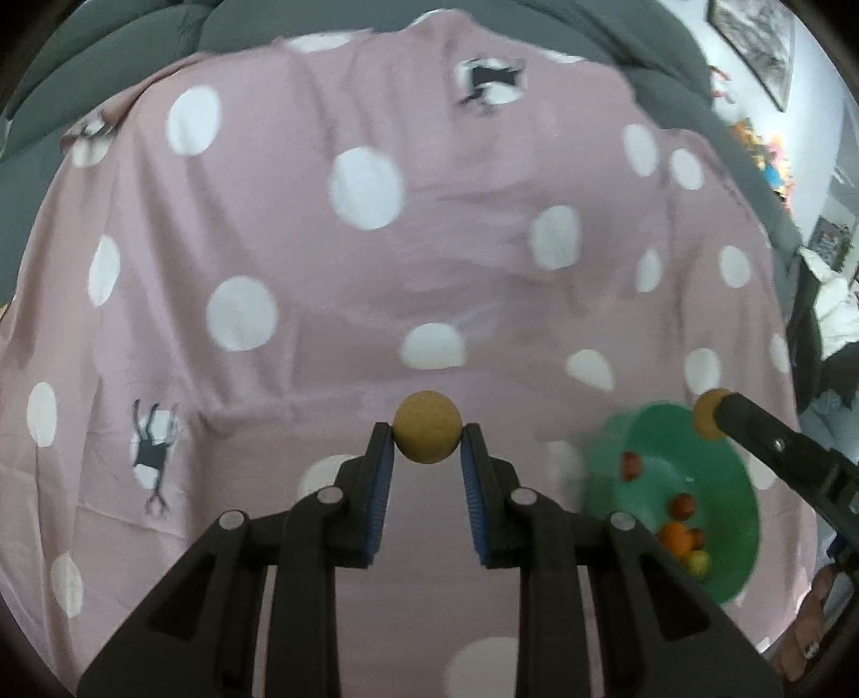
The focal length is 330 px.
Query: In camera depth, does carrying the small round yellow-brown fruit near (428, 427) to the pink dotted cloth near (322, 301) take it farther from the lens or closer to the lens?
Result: Farther.
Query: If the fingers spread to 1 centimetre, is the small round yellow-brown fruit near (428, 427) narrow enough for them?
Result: No.
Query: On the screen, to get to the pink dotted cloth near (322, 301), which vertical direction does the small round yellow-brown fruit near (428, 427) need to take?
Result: Up.
